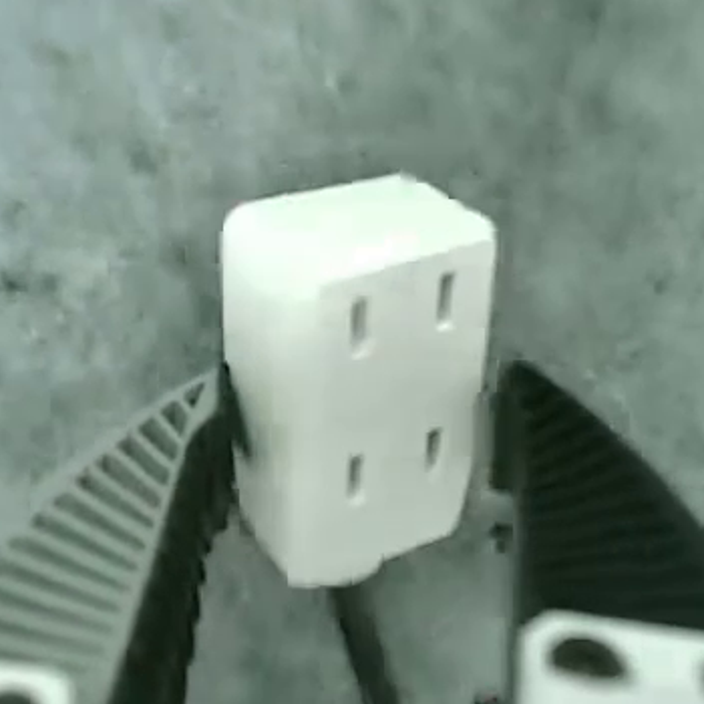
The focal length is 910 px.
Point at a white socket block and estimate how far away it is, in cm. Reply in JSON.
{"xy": [340, 272], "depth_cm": 10.2}
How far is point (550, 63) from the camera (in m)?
0.137
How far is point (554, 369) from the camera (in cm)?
14.7
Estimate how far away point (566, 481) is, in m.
0.097
